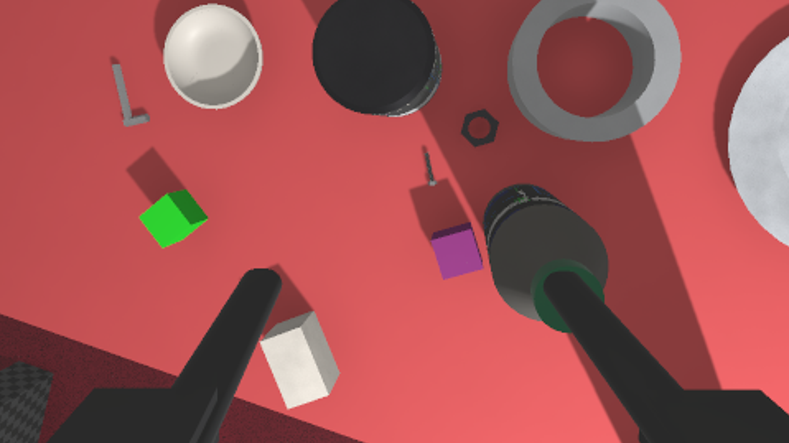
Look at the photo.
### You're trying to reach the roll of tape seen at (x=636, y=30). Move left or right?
Right

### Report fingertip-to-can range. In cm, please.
Roughly 19.2 cm

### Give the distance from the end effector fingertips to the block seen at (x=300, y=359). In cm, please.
Roughly 29.4 cm

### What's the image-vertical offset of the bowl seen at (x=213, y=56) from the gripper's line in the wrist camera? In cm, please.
6.7 cm up

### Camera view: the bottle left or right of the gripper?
Right

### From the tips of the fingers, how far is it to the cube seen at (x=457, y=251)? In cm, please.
Roughly 25.1 cm

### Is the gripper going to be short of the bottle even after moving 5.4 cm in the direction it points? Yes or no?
Yes

